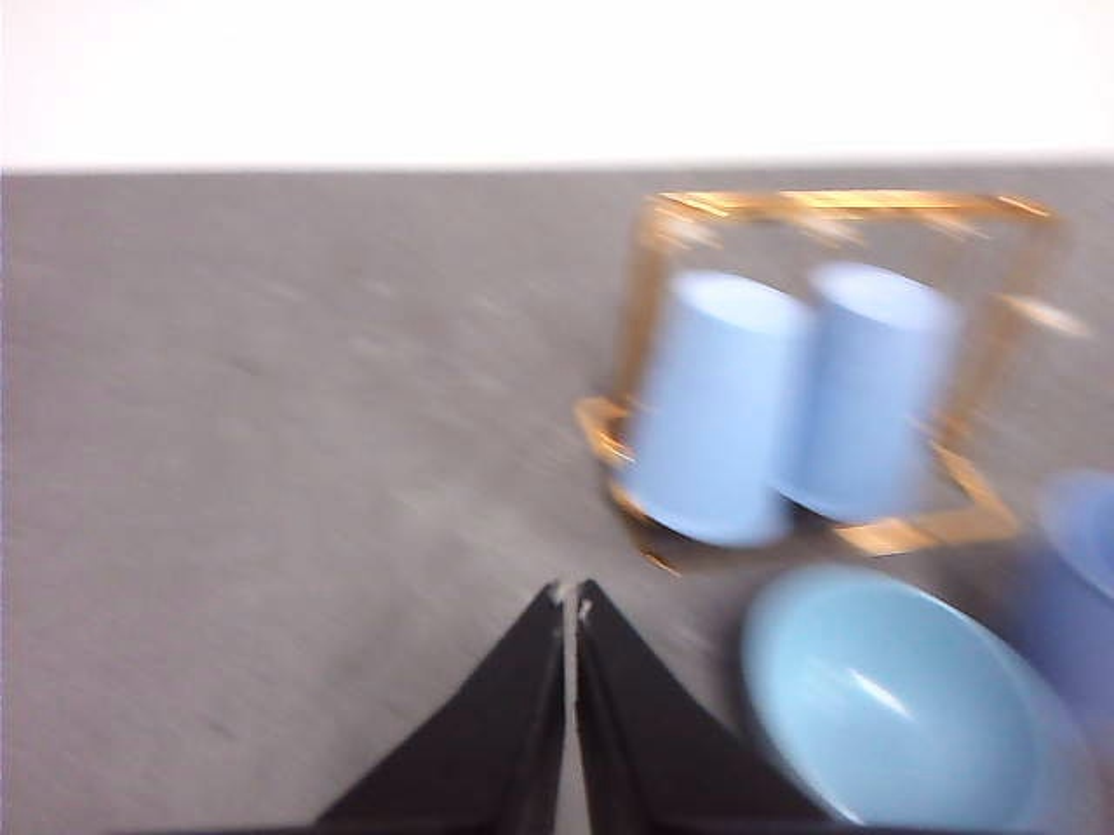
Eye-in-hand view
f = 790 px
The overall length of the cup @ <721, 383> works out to 12.8 cm.
